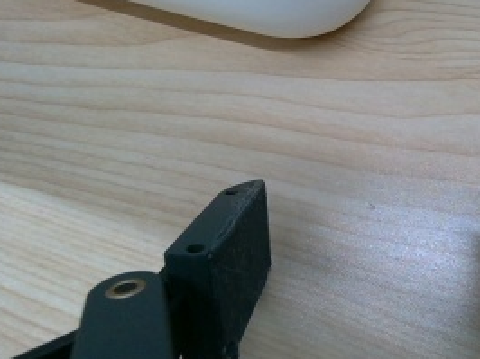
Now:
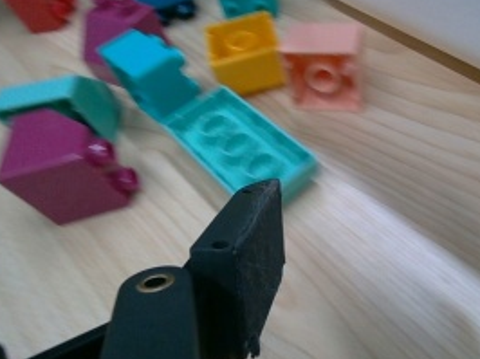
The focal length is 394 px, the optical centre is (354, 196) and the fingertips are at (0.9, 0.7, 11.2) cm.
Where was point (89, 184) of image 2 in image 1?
out of view
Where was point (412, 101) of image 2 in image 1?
[11, 41]
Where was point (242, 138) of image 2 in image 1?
out of view
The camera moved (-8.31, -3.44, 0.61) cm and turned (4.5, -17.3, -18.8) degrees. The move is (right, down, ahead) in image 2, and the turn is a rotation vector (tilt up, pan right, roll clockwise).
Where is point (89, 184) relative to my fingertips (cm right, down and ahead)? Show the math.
Match in image 1: out of view, so can't triangulate
Estimated depth ≈ 14.2 cm
Right of the camera ≈ -9.7 cm
Down from the camera ≈ -0.4 cm
Offset = (right, down, depth) - fingertips = (-9.7, -0.4, 14.2) - (0.9, 0.7, 11.2) = (-10.6, -1.1, 3.0) cm
Between the fingers? no
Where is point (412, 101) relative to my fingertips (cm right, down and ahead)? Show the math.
Match in image 1: (11, 41)
Lens distortion: small
With the camera's turn undone = (11, 41) rotated by (-4.5, 17.3, 18.8) degrees = (233, 31)
Disparity in x = 233 - 412 = -179 px
Pixels from centre = 233 - 354 = -121 px
Depth = (focal length · move right - pixels from centre · move ahead) / disparity = (394 · (-8.31) - (-121) · 0.61) / (-179) = (-3274.14 - (-73.81)) / (-179) = -3200.33 / (-179) = 17.9 cm
Right of the camera = (x - centre x) · depth / focal length = (412 - 354) · 17.9 / 394 = 2.6 cm
Down from the camera = (y - centre y) · depth / focal length = (101 - 196) · 17.9 / 394 = -4.3 cm
Offset = (right, down, depth) - fingertips = (2.6, -4.3, 17.9) - (0.9, 0.7, 11.2) = (1.7, -5.0, 6.7) cm
Between the fingers? no
